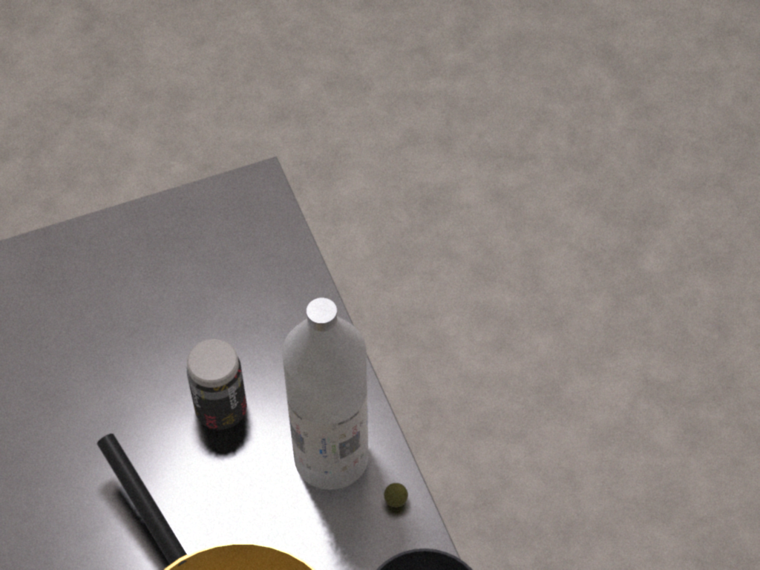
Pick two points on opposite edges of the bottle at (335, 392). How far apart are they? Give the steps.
Real size ~ 8.5 cm
Endpoints: (286, 394), (367, 392)
Size in the image = sqrt((367 - 286)**2 + (394 - 392)**2) = 81 px
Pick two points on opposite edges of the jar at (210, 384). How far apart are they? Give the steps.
Real size ~ 6.0 cm
Endpoints: (190, 388), (242, 380)
Size in the image = sqrt((242 - 190)**2 + (388 - 380)**2) = 53 px
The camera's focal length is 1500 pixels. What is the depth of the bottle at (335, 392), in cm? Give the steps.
Distance = focal length * real size / size in the image = 1500 * 8.5 / 81 = 157.4 cm
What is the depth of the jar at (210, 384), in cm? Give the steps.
Distance = focal length * real size / size in the image = 1500 * 6.0 / 53 = 169.8 cm
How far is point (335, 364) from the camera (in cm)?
152.6
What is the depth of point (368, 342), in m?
2.644
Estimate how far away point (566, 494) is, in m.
2.476
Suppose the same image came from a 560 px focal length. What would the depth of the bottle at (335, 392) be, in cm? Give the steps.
Distance = focal length * real size / size in the image = 560 * 8.5 / 81 = 58.8 cm
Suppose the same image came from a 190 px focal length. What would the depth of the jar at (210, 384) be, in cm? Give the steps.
Distance = focal length * real size / size in the image = 190 * 6.0 / 53 = 21.5 cm
